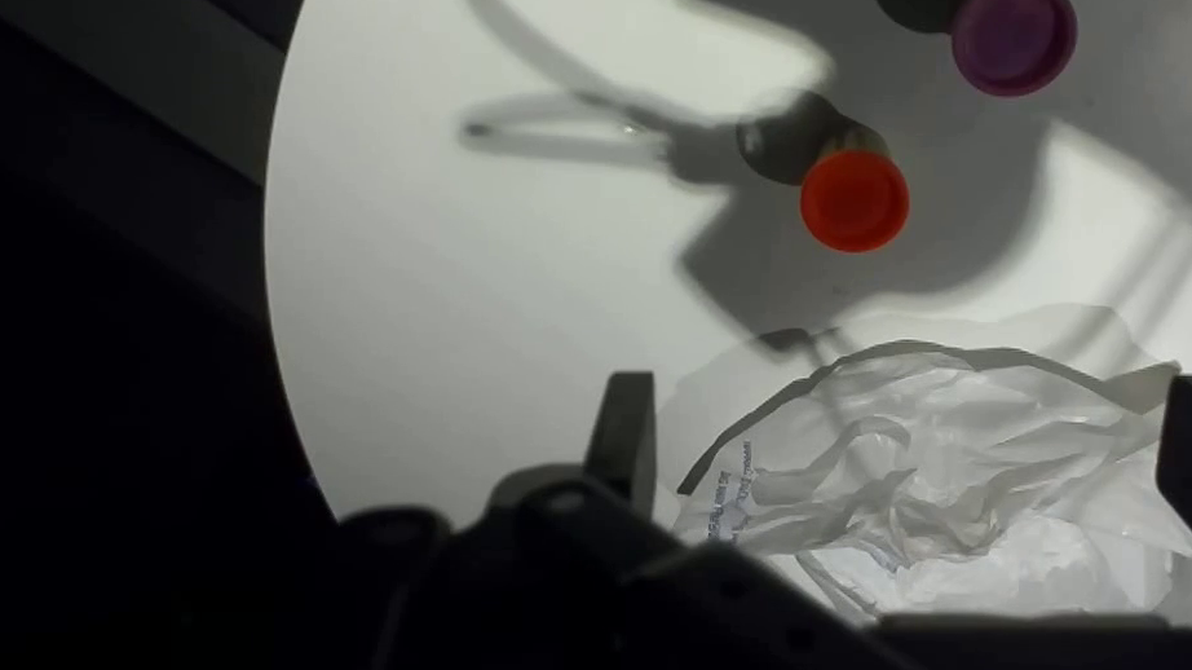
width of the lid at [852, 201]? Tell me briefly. Probably around 2.0 in.
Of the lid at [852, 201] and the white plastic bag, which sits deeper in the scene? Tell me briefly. Looks like the white plastic bag.
